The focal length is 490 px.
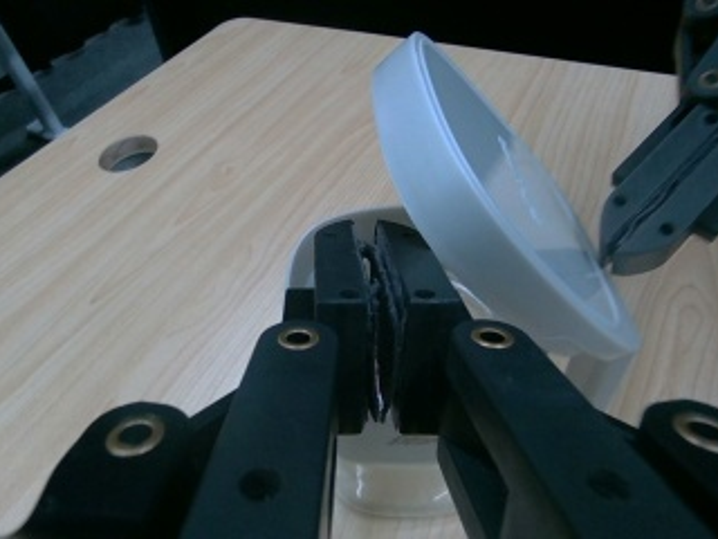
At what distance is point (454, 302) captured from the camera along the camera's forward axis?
8.4cm

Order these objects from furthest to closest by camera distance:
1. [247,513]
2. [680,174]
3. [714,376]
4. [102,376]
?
[102,376], [714,376], [680,174], [247,513]

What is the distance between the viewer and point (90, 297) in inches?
11.40

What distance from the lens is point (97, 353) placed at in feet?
0.86

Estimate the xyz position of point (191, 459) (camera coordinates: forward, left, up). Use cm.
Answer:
(6.0, 2.1, -2.4)

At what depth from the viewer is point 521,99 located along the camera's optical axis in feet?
1.28

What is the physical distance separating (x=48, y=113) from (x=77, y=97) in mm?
284

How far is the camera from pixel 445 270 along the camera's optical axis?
10.1cm

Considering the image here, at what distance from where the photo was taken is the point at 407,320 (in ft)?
0.27

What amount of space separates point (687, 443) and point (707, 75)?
0.11m

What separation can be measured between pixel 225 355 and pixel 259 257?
0.07 meters

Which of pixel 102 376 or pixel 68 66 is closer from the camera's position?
pixel 102 376

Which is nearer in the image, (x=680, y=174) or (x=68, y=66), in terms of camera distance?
(x=680, y=174)

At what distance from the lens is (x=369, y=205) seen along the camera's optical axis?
1.060 ft

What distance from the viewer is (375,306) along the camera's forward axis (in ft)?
0.32

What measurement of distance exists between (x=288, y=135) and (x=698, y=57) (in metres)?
0.29

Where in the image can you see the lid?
(494, 203)

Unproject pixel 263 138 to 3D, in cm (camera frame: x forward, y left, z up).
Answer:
(38.3, 7.6, 10.4)
